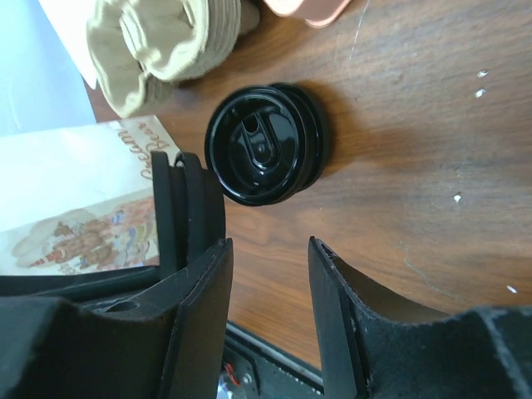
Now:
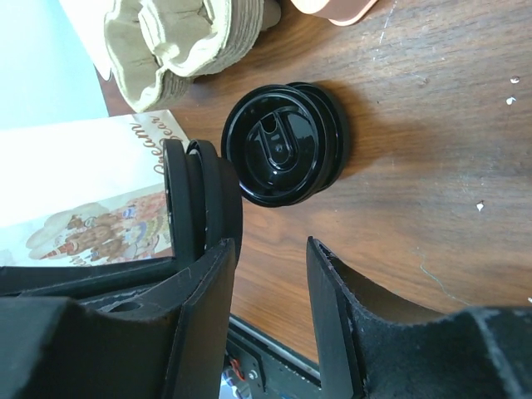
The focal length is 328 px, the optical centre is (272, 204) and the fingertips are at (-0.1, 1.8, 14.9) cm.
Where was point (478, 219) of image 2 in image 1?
[456, 210]
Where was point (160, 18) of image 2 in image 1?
[141, 23]
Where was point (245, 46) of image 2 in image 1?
[224, 49]
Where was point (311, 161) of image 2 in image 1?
[292, 159]
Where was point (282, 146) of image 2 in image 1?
[264, 146]
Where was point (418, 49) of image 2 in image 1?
[391, 46]
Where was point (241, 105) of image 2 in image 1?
[222, 106]
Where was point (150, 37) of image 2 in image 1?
[131, 43]
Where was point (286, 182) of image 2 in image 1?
[269, 181]
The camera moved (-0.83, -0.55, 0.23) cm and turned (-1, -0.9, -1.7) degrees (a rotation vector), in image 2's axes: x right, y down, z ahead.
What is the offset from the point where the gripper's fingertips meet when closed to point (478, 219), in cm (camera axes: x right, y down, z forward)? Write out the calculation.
In image 1: (456, 210)
Lens distortion: small
Corrected for the turn = (456, 210) rotated by (1, 0.9, 1.7) degrees = (463, 210)
Parallax in x = 463 - 478 = -15 px
Pixels from centre = 463 - 272 = 191 px
Depth = (focal length * move right - pixels from centre * move ahead) / parallax = (328 * (-0.83) - 191 * 0.23) / (-15) = (-272.24 - 43.93) / (-15) = -316.17 / (-15) = 21.1 cm
Right of the camera ≈ 13.4 cm
Down from the camera ≈ 0.9 cm
Offset = (right, down, depth) - fingertips = (13.4, 0.9, 21.1) - (-0.1, 1.8, 14.9) = (13.5, -0.9, 6.2) cm
Would closing now pinch that exact spot? no
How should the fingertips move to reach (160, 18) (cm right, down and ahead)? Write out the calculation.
In image 1: (141, 23)
Lens distortion: small
Corrected for the turn = (141, 23) rotated by (1, 0.9, 1.7) degrees = (151, 13)
Parallax in x = 151 - 160 = -9 px, too small to triangulate
Depth ≈ 26.3 cm
Right of the camera ≈ -9.1 cm
Down from the camera ≈ -15.1 cm
Offset = (right, down, depth) - fingertips = (-9.1, -15.1, 26.3) - (-0.1, 1.8, 14.9) = (-9.0, -16.9, 11.4) cm
Would closing now pinch that exact spot? no
